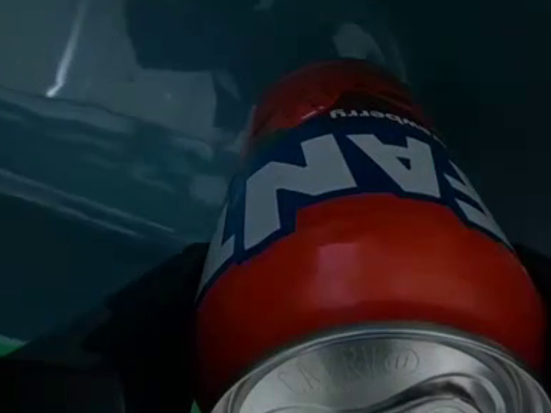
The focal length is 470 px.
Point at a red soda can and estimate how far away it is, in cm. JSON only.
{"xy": [372, 321], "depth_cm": 6.9}
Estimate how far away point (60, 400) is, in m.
0.05
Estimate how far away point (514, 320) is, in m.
0.07
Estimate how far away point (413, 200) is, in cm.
8.2
